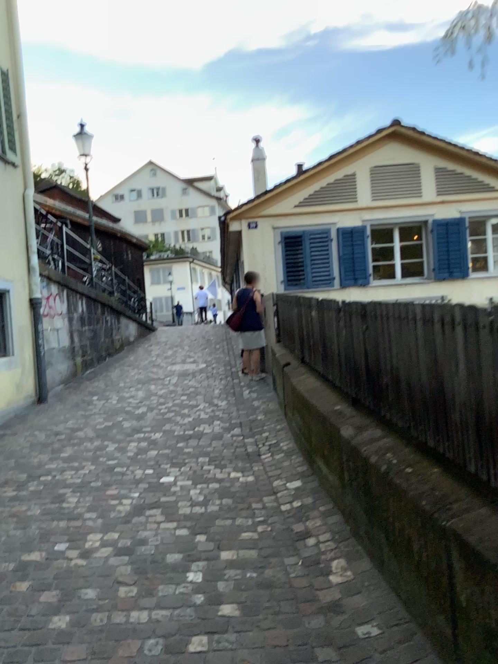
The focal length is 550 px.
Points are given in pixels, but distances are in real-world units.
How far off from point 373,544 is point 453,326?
1255mm

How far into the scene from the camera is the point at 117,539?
313 cm

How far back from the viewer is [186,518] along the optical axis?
338 centimetres

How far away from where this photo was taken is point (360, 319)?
9.82 ft

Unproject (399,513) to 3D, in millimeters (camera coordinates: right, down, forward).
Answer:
(602, 750, 2184)

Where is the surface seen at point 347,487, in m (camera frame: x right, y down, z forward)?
(0.56, 0.91, 3.07)

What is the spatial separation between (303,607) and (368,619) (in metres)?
0.30

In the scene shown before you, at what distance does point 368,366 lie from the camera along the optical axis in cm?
292

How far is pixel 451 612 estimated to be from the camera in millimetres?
1812

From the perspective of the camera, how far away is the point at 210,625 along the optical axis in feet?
7.59

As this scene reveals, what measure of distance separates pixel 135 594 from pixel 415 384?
161 cm

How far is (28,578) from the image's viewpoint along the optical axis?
2729 millimetres

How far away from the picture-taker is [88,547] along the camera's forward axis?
10.0 feet

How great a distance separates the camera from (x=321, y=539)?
9.80ft

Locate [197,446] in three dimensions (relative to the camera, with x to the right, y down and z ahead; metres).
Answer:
(-0.45, 1.08, 4.91)
